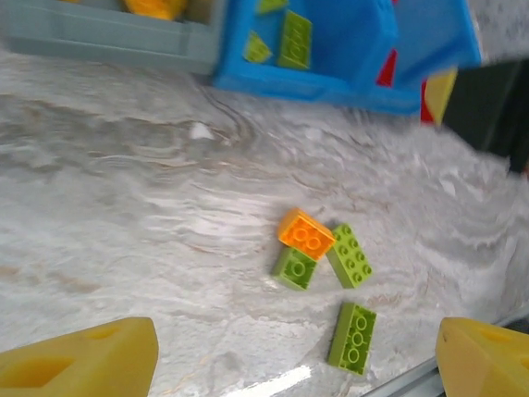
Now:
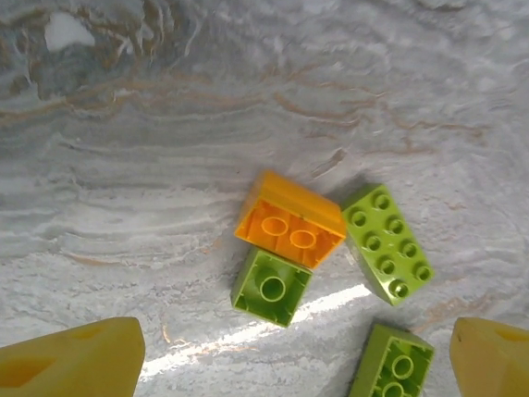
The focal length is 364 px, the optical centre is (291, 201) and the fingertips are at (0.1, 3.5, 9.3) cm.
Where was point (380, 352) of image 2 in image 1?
[349, 314]
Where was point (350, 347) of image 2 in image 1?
[330, 318]
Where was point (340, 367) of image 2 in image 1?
[325, 330]
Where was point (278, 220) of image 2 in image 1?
[303, 231]
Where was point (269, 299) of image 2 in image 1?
[296, 274]
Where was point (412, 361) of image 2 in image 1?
[366, 320]
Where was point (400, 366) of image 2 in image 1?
[360, 323]
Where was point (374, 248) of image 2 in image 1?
[344, 253]
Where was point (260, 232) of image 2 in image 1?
[292, 238]
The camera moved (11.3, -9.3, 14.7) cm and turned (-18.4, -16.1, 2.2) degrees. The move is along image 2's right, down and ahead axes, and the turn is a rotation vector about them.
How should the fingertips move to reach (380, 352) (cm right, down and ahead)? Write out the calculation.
In image 1: (349, 314)
Lens distortion: small
Without the rotation = (349, 314) rotated by (18.4, 16.1, -2.2) degrees = (459, 193)
Parallax in y = 193 - 352 = -159 px
Pixels from centre = 193 - 201 = -8 px
Depth = (focal length · move down - pixels from centre · move ahead) / parallax = (364 · (-9.3) - (-8) · 14.7) / (-159) = (-3385.2 - (-117.6)) / (-159) = -3267.6 / (-159) = 20.6 cm
Right of the camera = (x - centre x) · depth / focal length = (380 - 291) · 20.6 / 364 = 5.0 cm
Down from the camera = (y - centre y) · depth / focal length = (352 - 201) · 20.6 / 364 = 8.5 cm
Offset = (right, down, depth) - fingertips = (5.0, 8.5, 20.6) - (0.1, 3.5, 9.3) = (4.9, 5.0, 11.3) cm
Would closing now pinch that exact spot? no
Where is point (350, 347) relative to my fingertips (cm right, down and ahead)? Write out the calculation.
In image 1: (330, 318)
Lens distortion: small
Without the rotation = (330, 318) rotated by (18.4, 16.1, -2.2) degrees = (438, 197)
Parallax in y = 197 - 347 = -150 px
Pixels from centre = 197 - 201 = -4 px
Depth = (focal length · move down - pixels from centre · move ahead) / parallax = (364 · (-9.3) - (-4) · 14.7) / (-150) = (-3385.2 - (-58.8)) / (-150) = -3326.4 / (-150) = 22.2 cm
Right of the camera = (x - centre x) · depth / focal length = (350 - 291) · 22.2 / 364 = 3.6 cm
Down from the camera = (y - centre y) · depth / focal length = (347 - 201) · 22.2 / 364 = 8.9 cm
Offset = (right, down, depth) - fingertips = (3.6, 8.9, 22.2) - (0.1, 3.5, 9.3) = (3.5, 5.4, 12.9) cm
Would closing now pinch that exact spot? no
